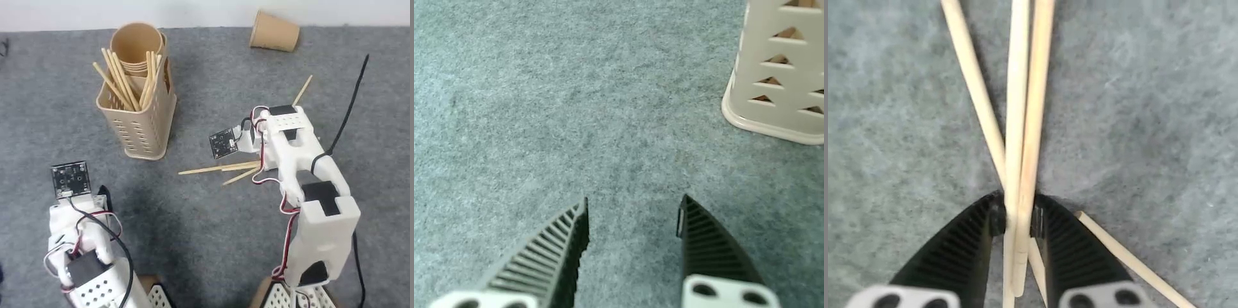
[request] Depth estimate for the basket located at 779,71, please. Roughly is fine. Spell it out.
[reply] One hundred twenty-one millimetres
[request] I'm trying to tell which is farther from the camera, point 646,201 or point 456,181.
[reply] Point 456,181
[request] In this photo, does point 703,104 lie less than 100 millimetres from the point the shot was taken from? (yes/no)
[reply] No
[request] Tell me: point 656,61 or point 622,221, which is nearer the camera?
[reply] Point 622,221
